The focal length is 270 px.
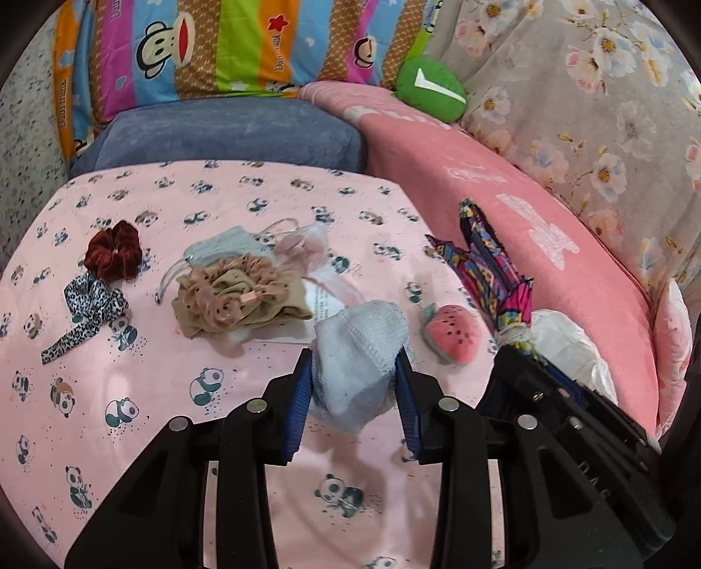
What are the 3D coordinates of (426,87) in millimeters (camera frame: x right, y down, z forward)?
(335, -879, 937)

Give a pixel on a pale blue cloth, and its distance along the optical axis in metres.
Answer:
[357,349], 0.107 metres

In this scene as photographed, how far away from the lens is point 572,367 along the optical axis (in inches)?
13.41

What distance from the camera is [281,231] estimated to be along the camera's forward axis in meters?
0.30

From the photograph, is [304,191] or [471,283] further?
[304,191]

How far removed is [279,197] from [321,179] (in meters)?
0.10

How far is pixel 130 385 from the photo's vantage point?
0.14 meters

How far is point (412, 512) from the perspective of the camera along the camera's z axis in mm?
145

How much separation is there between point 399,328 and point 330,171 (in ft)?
1.30

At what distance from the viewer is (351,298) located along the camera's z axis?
24.6 cm

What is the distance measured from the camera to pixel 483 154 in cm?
79.0

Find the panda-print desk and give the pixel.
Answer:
[131,437]

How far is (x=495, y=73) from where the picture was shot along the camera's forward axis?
77.3cm

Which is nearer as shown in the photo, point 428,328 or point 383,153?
point 428,328

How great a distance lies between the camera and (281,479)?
0.14 metres

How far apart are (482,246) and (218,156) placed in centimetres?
54.6

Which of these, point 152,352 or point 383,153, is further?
point 383,153

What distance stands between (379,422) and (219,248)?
0.708 ft

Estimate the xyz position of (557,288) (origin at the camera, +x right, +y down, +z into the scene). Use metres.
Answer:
(0.363, 0.008, 0.373)
